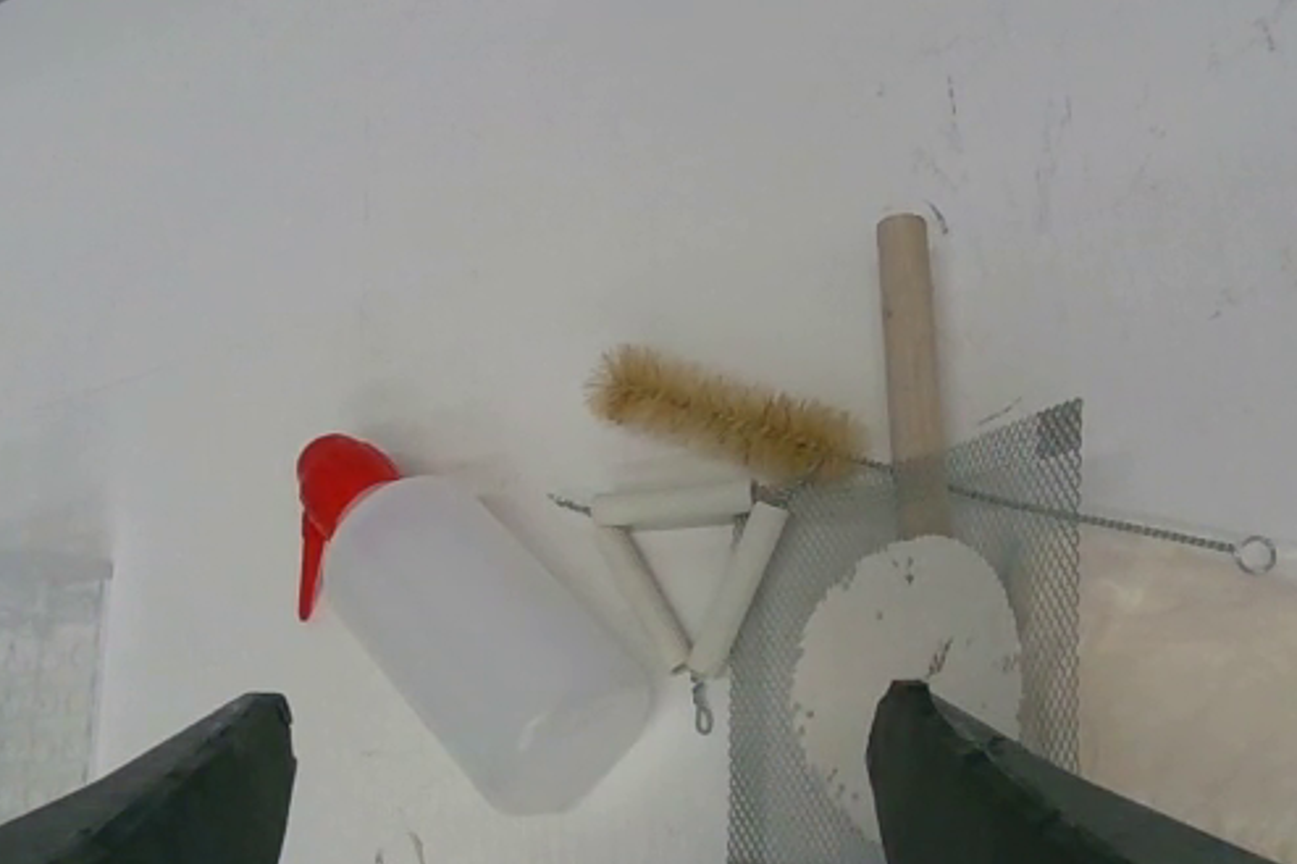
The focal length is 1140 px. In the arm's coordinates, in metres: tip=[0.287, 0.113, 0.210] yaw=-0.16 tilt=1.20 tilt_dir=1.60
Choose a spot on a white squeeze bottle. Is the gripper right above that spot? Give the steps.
White squeeze bottle: at (521, 684)
Where the gripper would land: (893, 809)
Error right in the picture ≈ -0.090 m
Error up in the picture ≈ 0.035 m
Picture right, in the arm's axes = (cos(yaw), sin(yaw)) = (cos(-0.16), sin(-0.16)) = (0.987, -0.159)
Picture up, in the arm's axes = (-sin(yaw), cos(yaw)) = (0.159, 0.987)
Move = error right × picture right + error up × picture up = -0.090 × (0.987, -0.159) + 0.035 × (0.159, 0.987) = (-0.083, 0.049) m
Target = tip + move = (0.287, 0.113) + (-0.083, 0.049) = (0.204, 0.162) m
Length of the move = √((-0.083)² + 0.049²) = 0.096 m
Lined up (within 0.02 m)? 0.096 ≥ 0.02, so no
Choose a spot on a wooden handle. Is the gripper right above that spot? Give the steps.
Wooden handle: at (901, 235)
Where the gripper would land: (893, 809)
Error right in the picture ≈ 0.023 m
Error up in the picture ≈ 0.153 m
Picture right, in the arm's axes = (cos(yaw), sin(yaw)) = (cos(-0.16), sin(-0.16)) = (0.987, -0.159)
Picture up, in the arm's axes = (-sin(yaw), cos(yaw)) = (0.159, 0.987)
Move = error right × picture right + error up × picture up = 0.023 × (0.987, -0.159) + 0.153 × (0.159, 0.987) = (0.047, 0.147) m
Target = tip + move = (0.287, 0.113) + (0.047, 0.147) = (0.334, 0.260) m
Length of the move = √(0.047² + 0.147²) = 0.154 m
Lined up (within 0.02 m)? 0.154 ≥ 0.02, so no
